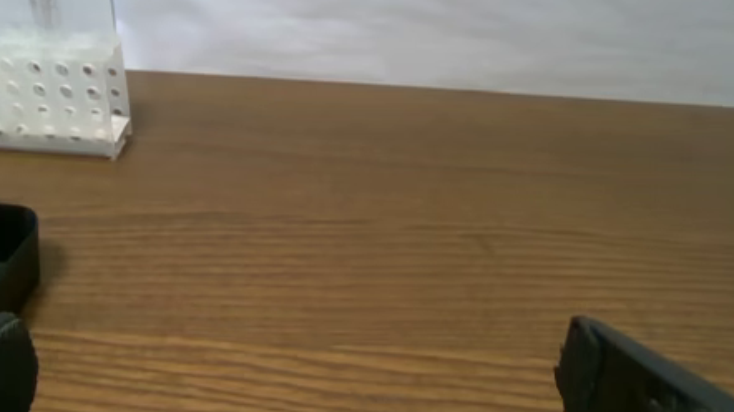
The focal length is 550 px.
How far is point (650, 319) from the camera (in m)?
0.339
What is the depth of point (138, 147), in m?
0.481
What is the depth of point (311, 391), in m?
0.283
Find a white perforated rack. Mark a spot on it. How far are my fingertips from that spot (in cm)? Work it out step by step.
Where the fingertips would meet: at (296, 350), depth ~ 9.9 cm
White perforated rack: at (0, 87), depth ~ 43.9 cm
Ahead = object depth - fingertip depth = 43.9 - 9.9 = 34.0 cm
Right of the fingertips ~ -23.8 cm
Down from the fingertips ~ -10.8 cm
Straight-line distance = sqrt(ahead**2 + right**2 + down**2) = sqrt(34.0**2 + (-23.8)**2 + (-10.8)**2) = 42.9 cm
